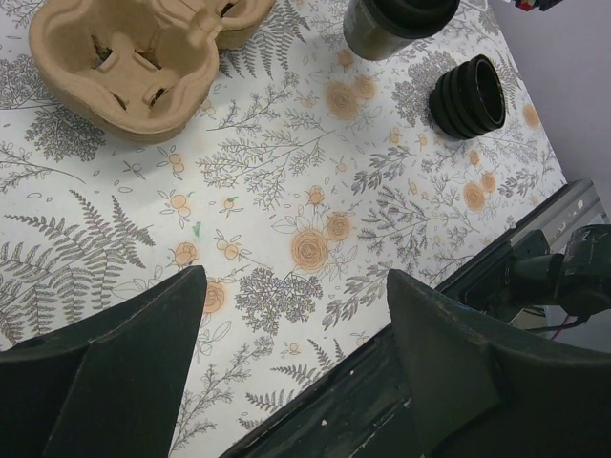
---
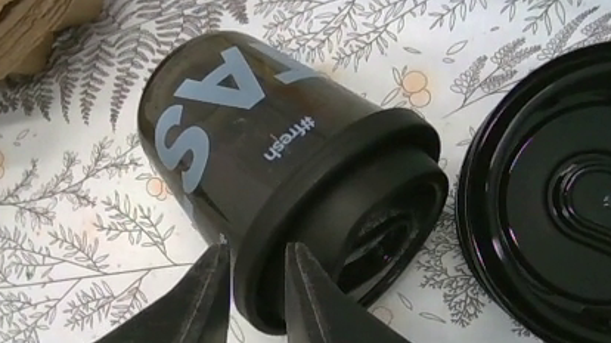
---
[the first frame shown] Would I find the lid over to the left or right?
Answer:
Right.
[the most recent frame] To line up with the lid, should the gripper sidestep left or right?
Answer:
Right.
